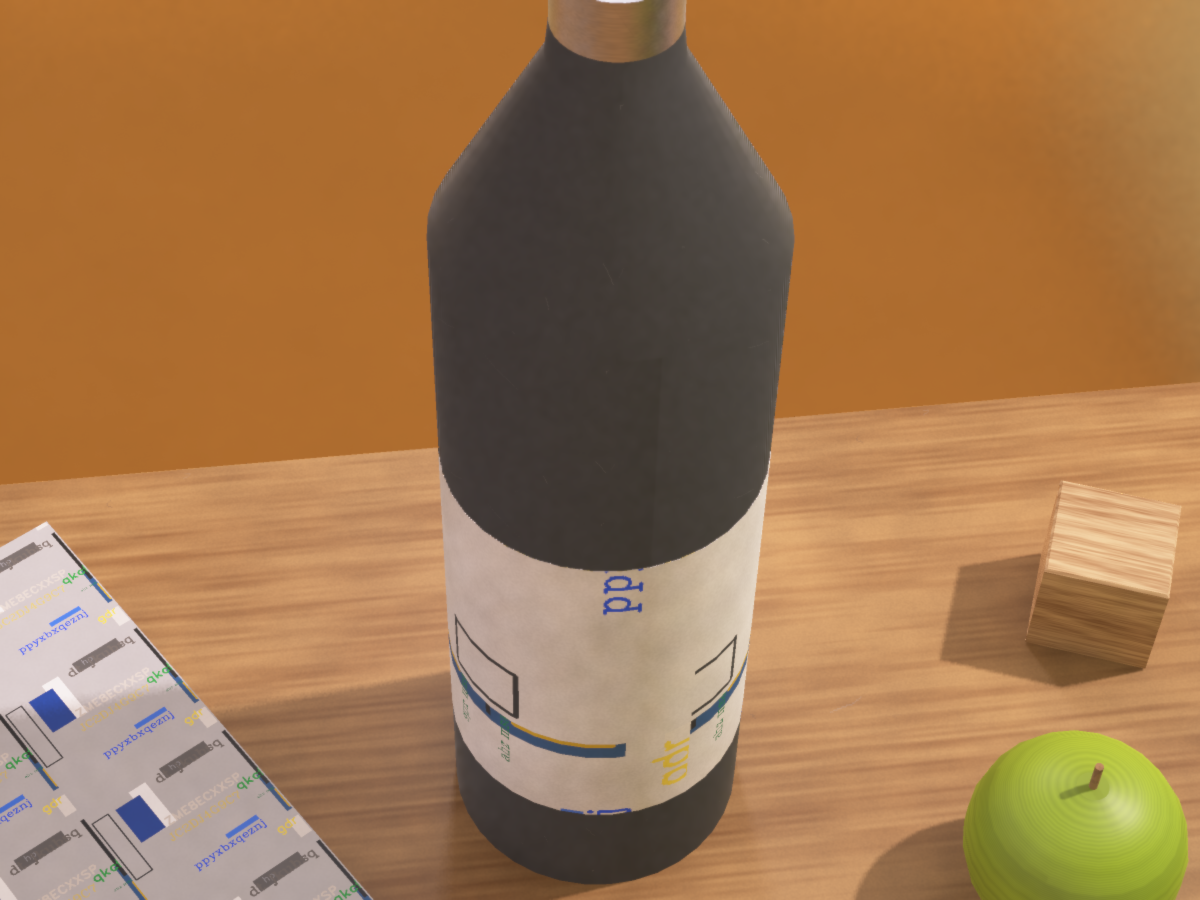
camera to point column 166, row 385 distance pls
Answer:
The camera sees point column 166, row 385 at a depth of 119.0cm.
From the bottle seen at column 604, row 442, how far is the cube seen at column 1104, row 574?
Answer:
Straight-line distance, the bottle seen at column 604, row 442 to the cube seen at column 1104, row 574: 24.8cm.
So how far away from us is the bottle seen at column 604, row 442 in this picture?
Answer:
Judging by eye, the bottle seen at column 604, row 442 is 53.6cm from the camera.
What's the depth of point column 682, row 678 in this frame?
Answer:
From the lens, point column 682, row 678 is about 61.9cm away.
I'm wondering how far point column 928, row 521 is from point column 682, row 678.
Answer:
The Euclidean distance from point column 682, row 678 to point column 928, row 521 measures 19.4cm.
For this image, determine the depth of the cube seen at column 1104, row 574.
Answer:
The cube seen at column 1104, row 574 lies at roughly 72.2cm from the camera.
